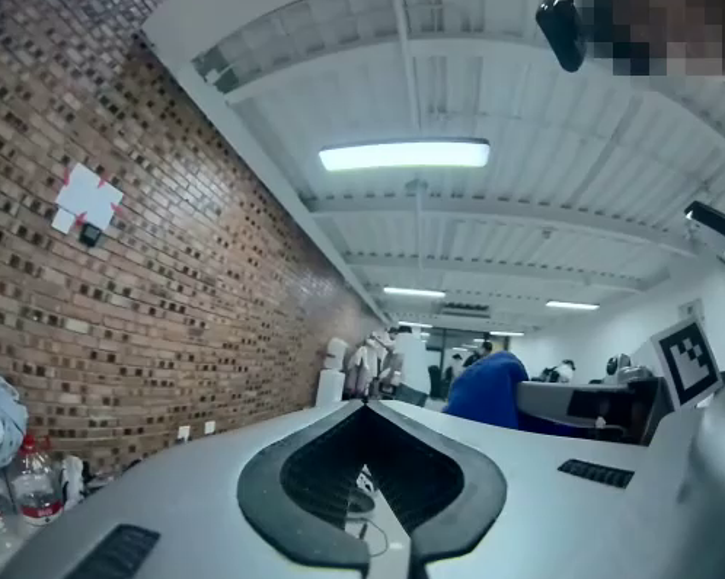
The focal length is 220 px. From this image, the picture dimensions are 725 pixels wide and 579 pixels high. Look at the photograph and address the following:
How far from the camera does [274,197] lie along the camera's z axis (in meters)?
1.951

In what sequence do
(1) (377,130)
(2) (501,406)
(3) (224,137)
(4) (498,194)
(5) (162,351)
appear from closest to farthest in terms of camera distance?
(2) (501,406)
(5) (162,351)
(3) (224,137)
(1) (377,130)
(4) (498,194)

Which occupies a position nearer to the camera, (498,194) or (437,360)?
(498,194)

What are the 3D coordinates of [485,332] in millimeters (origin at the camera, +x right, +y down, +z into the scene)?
(2510, 873, 4134)

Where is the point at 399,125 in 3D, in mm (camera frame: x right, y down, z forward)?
(296, -1314, 1529)

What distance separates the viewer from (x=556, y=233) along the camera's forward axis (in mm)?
2282

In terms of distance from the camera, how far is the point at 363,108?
55.84 inches

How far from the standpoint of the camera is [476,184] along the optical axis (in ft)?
6.442

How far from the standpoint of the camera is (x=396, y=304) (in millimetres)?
4399

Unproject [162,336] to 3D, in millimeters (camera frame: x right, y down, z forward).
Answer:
(-1193, 279, 1036)

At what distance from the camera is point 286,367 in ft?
7.627

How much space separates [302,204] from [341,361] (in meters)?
2.236

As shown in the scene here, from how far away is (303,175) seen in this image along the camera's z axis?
2.225m

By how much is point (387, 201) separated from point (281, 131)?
130.8 centimetres

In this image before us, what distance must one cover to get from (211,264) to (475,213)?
2.435 m

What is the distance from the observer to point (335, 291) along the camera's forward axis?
352.6cm

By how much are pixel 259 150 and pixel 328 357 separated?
2.756 metres

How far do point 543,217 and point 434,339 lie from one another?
321.4 centimetres

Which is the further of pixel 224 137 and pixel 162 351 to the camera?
pixel 224 137

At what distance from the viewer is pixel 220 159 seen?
51.43 inches

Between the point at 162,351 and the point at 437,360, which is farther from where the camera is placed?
the point at 437,360

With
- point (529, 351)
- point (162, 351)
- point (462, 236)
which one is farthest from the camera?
point (529, 351)

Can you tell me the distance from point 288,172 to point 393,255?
2.232 m
